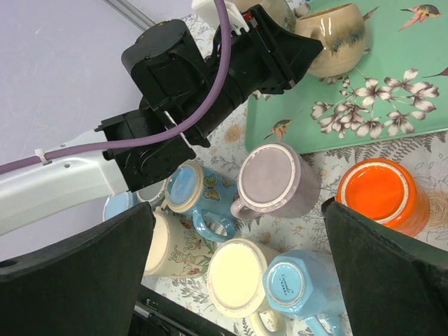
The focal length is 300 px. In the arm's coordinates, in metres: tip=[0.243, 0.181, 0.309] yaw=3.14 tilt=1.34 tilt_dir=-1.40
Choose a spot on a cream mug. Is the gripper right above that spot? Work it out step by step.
Cream mug: pixel (334, 26)
Going straight down, the gripper lands at: (388, 263)
Offset right in the image ≈ 0.013 m, after correcting for the viewing angle (in raw pixels, the point is left of the landing spot)
Offset up in the image ≈ 0.294 m
Image right, in the arm's axes = (cos(yaw), sin(yaw)) = (cos(3.14), sin(3.14)) = (-1.000, 0.002)
Image up, in the arm's axes = (-sin(yaw), cos(yaw)) = (-0.002, -1.000)
Move = offset right × image right + offset up × image up = 0.013 × (-1.000, 0.002) + 0.294 × (-0.002, -1.000) = (-0.014, -0.294) m
Target = tip + move = (0.243, 0.181) + (-0.014, -0.294) = (0.229, -0.113) m
Distance to move = √((-0.014)² + (-0.294)²) = 0.294 m
Lined up (within 0.02 m)? 0.294 ≥ 0.02, so no
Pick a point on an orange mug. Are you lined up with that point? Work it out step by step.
Orange mug: pixel (380, 192)
Going straight down, the gripper lands at: (388, 263)
Offset right in the image ≈ 0.023 m, after correcting for the viewing angle (in raw pixels, the point is left of the landing spot)
Offset up in the image ≈ 0.066 m
Image right, in the arm's axes = (cos(yaw), sin(yaw)) = (cos(3.14), sin(3.14)) = (-1.000, 0.002)
Image up, in the arm's axes = (-sin(yaw), cos(yaw)) = (-0.002, -1.000)
Move = offset right × image right + offset up × image up = 0.023 × (-1.000, 0.002) + 0.066 × (-0.002, -1.000) = (-0.023, -0.066) m
Target = tip + move = (0.243, 0.181) + (-0.023, -0.066) = (0.220, 0.115) m
Distance to move = √((-0.023)² + (-0.066)²) = 0.070 m
Lined up (within 0.02 m)? 0.070 ≥ 0.02, so no
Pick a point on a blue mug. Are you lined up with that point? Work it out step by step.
Blue mug: pixel (201, 192)
Going straight down, the gripper lands at: (388, 263)
Offset right in the image ≈ -0.215 m
Offset up in the image ≈ 0.109 m
Image right, in the arm's axes = (cos(yaw), sin(yaw)) = (cos(3.14), sin(3.14)) = (-1.000, 0.002)
Image up, in the arm's axes = (-sin(yaw), cos(yaw)) = (-0.002, -1.000)
Move = offset right × image right + offset up × image up = -0.215 × (-1.000, 0.002) + 0.109 × (-0.002, -1.000) = (0.215, -0.109) m
Target = tip + move = (0.243, 0.181) + (0.215, -0.109) = (0.458, 0.072) m
Distance to move = √(0.215² + (-0.109)²) = 0.241 m
Lined up (within 0.02 m)? 0.241 ≥ 0.02, so no
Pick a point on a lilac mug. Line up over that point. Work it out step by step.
Lilac mug: pixel (277, 178)
Going straight down, the gripper lands at: (388, 263)
Offset right in the image ≈ -0.100 m
Offset up in the image ≈ 0.110 m
Image right, in the arm's axes = (cos(yaw), sin(yaw)) = (cos(3.14), sin(3.14)) = (-1.000, 0.002)
Image up, in the arm's axes = (-sin(yaw), cos(yaw)) = (-0.002, -1.000)
Move = offset right × image right + offset up × image up = -0.100 × (-1.000, 0.002) + 0.110 × (-0.002, -1.000) = (0.100, -0.110) m
Target = tip + move = (0.243, 0.181) + (0.100, -0.110) = (0.343, 0.071) m
Distance to move = √(0.100² + (-0.110)²) = 0.149 m
Lined up before moving (within 0.02 m)? 0.149 ≥ 0.02, so no
